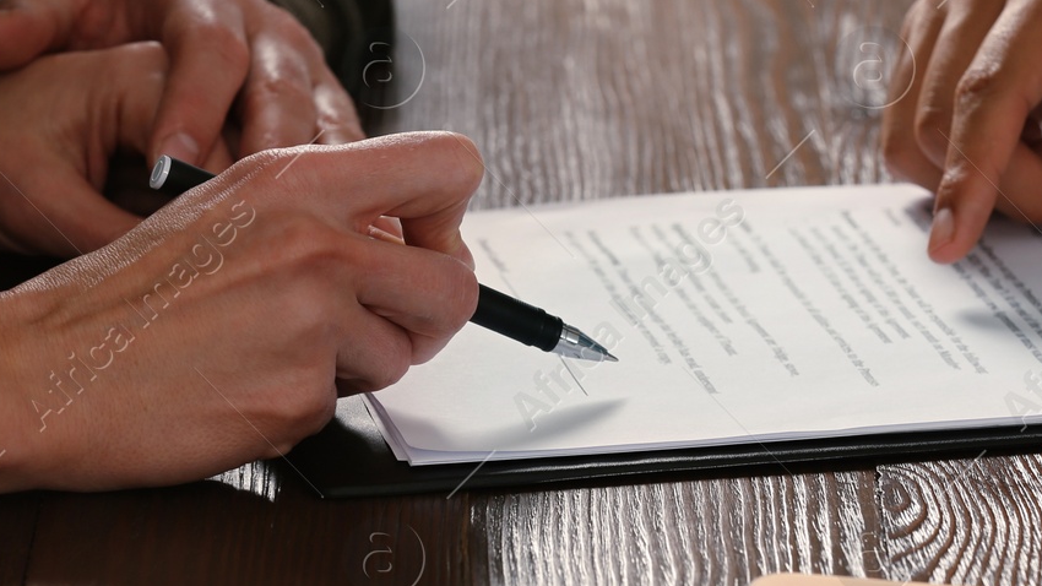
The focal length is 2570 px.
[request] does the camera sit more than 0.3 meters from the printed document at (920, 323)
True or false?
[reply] True.
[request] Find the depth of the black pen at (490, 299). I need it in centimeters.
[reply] 60.3 centimeters.
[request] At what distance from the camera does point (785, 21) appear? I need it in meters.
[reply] 0.776 meters.
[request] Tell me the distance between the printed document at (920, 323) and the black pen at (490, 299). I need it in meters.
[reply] 0.106 meters.
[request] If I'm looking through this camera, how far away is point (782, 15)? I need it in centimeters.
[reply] 77.9 centimeters.
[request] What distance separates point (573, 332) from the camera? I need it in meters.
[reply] 0.608 meters.
